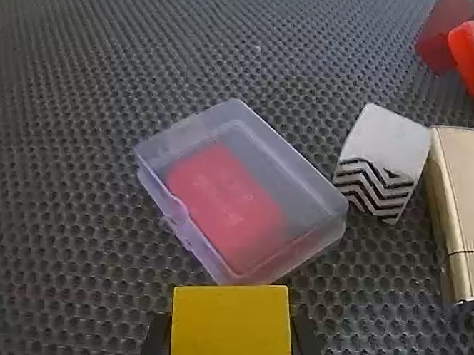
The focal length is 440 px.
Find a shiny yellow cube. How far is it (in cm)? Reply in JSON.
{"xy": [230, 350], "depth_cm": 9.8}
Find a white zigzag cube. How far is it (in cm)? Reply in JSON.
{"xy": [382, 161], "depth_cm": 14.7}
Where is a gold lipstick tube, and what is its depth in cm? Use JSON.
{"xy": [471, 218], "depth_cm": 14.3}
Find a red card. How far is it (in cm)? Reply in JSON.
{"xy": [243, 197], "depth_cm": 14.9}
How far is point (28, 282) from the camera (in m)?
0.151
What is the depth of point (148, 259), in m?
0.159
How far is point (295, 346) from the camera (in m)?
0.098
